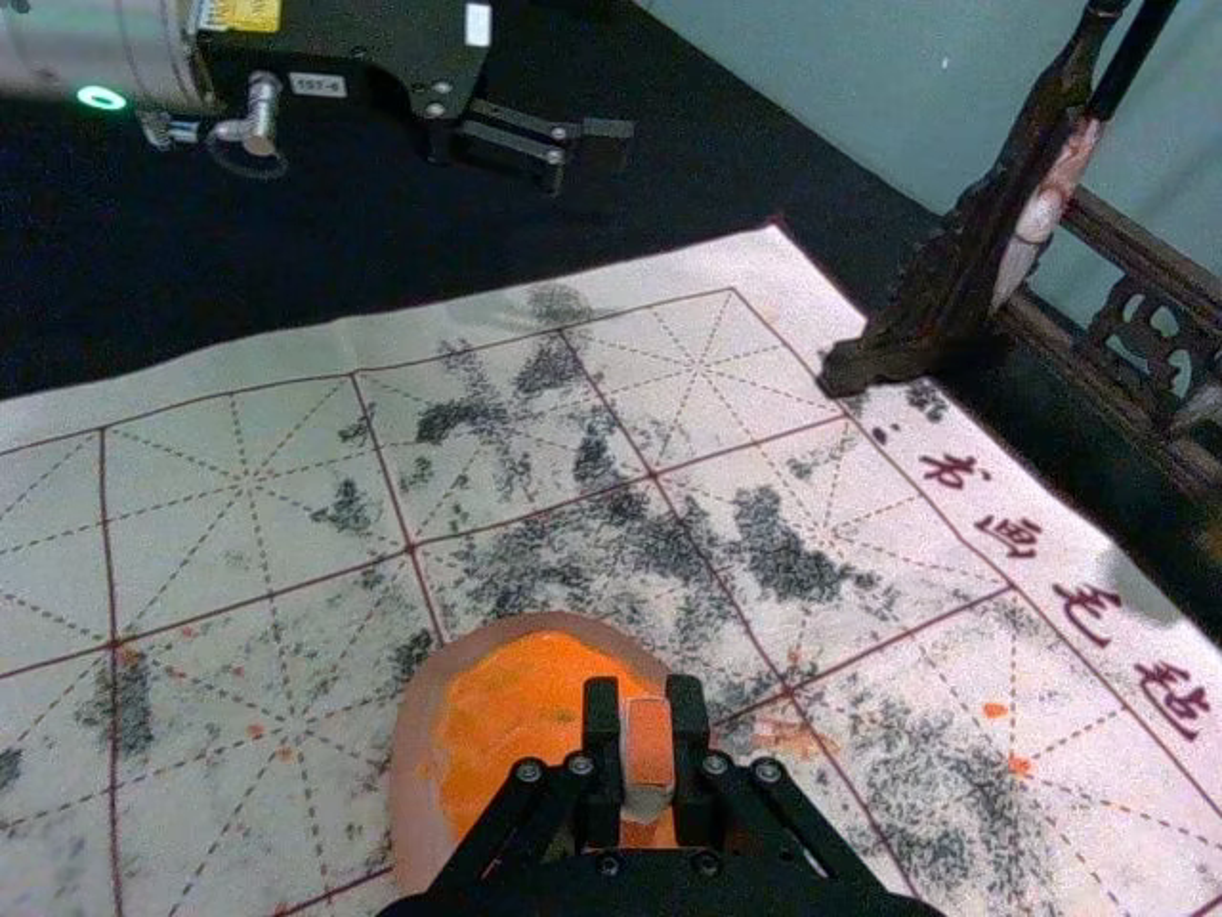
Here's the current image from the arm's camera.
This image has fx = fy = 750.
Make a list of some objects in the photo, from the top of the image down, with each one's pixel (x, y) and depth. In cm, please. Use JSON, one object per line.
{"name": "white calligraphy felt mat", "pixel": [224, 572], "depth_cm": 26.2}
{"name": "orange paint dish", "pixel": [524, 698], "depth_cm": 22.1}

